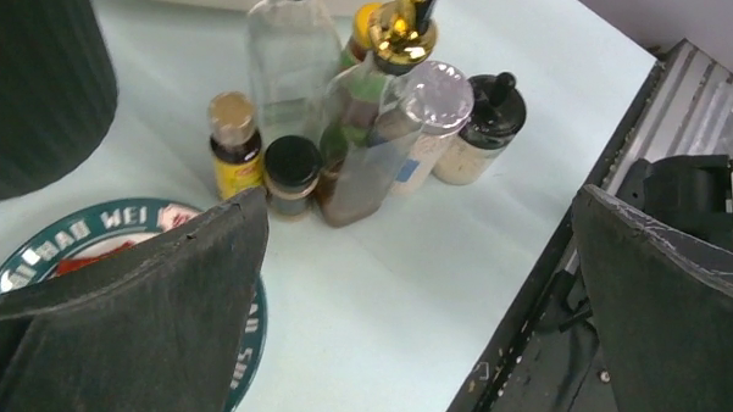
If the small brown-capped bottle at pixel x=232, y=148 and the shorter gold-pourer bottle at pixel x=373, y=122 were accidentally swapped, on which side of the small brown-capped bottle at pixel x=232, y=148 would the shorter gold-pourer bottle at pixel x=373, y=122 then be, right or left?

left

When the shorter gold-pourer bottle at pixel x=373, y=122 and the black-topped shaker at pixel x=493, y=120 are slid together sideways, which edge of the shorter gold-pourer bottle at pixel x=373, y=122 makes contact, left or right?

right

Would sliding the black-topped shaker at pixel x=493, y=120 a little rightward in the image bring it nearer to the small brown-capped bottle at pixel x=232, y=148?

no

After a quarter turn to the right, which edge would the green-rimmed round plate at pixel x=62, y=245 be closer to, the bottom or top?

top

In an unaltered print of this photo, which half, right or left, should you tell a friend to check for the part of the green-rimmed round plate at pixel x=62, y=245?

left

